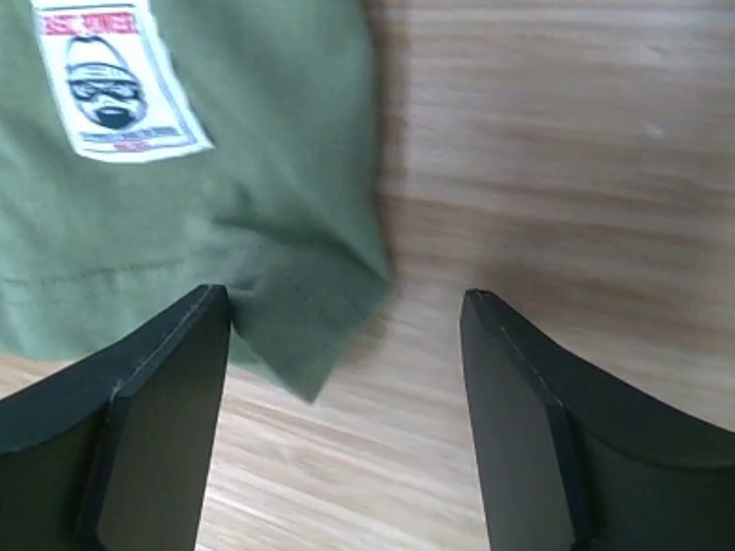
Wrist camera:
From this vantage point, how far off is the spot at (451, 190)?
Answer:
14.8 centimetres
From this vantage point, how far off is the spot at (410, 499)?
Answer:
18.0 centimetres
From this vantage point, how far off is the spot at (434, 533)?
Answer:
18.0 centimetres
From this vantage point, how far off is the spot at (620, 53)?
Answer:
12.4 centimetres
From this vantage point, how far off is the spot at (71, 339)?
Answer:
19.2 centimetres
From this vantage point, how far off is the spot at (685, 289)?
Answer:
13.2 centimetres
